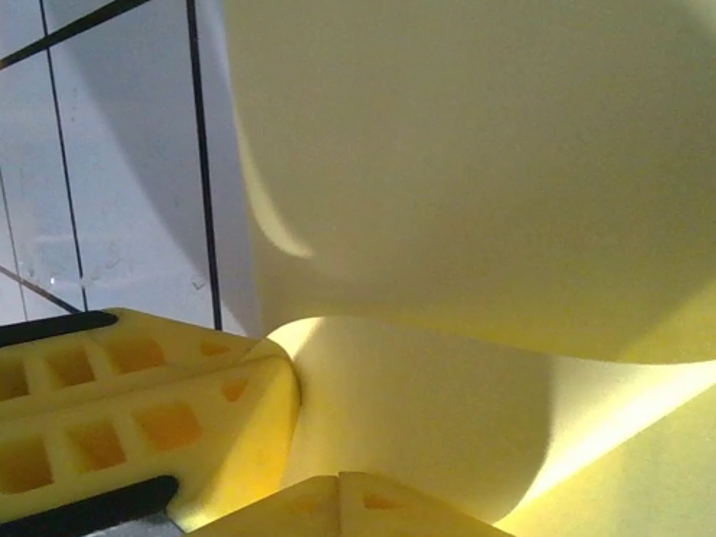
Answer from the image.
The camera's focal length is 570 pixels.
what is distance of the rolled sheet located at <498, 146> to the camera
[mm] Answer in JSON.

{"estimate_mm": 78}

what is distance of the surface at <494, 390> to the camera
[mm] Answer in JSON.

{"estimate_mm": 79}

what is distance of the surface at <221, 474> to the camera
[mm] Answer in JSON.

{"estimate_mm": 88}

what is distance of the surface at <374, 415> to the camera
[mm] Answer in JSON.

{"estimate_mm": 96}

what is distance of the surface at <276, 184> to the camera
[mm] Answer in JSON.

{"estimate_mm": 114}

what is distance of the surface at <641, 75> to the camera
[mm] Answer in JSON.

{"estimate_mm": 64}

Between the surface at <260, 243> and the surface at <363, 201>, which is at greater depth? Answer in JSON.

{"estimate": "surface at <260, 243>"}

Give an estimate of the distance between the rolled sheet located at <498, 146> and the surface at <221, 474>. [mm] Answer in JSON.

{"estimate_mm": 64}

